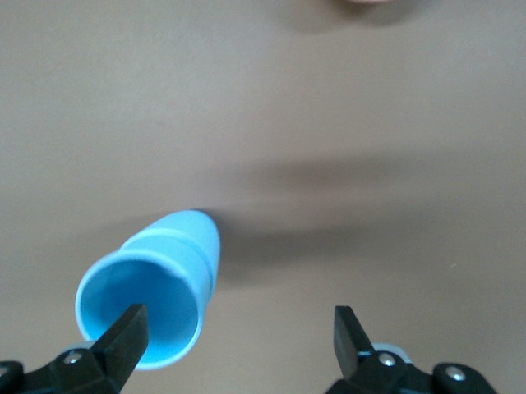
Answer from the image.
Tool tip moves 20 mm along its heading. Still short of the paper-stuffed blue cup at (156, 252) afterwards? -> Yes.
Alignment to the paper-stuffed blue cup, two components please: lateral and vertical. I need it in mm. -> Left: 57 mm, up: 21 mm.
